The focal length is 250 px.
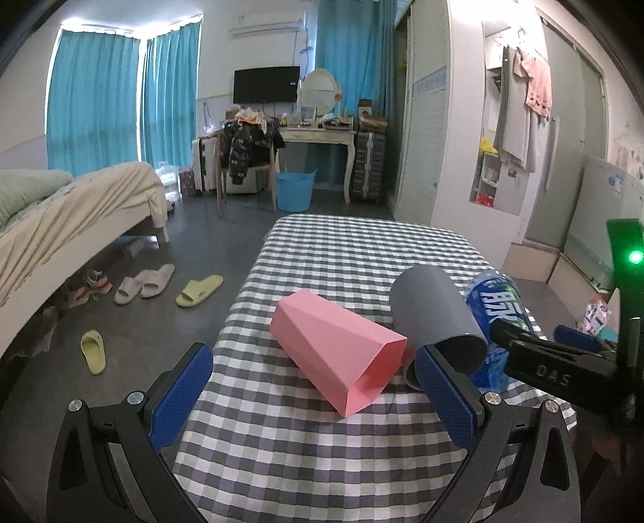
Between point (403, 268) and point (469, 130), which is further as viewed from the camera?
point (469, 130)

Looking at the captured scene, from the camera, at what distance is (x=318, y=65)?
6.220 ft

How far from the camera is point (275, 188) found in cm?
191.2

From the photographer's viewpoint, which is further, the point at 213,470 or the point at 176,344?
the point at 176,344

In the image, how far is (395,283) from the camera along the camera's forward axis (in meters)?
0.227

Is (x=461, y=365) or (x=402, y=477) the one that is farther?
(x=461, y=365)

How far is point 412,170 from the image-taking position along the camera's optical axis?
1.510 m

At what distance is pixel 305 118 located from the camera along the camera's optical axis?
2139mm

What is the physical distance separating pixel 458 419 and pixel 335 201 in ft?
7.663

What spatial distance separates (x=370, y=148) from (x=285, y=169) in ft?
3.187

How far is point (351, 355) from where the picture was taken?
0.464 feet

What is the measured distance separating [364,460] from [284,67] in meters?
2.902

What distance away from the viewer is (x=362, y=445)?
0.142m

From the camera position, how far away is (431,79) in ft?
3.301

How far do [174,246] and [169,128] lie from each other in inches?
86.24

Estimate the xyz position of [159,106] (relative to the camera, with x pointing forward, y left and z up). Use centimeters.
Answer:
(222.6, 203.7, 225.4)

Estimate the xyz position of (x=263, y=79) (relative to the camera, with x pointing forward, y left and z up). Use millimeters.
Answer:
(1969, 526, 2080)
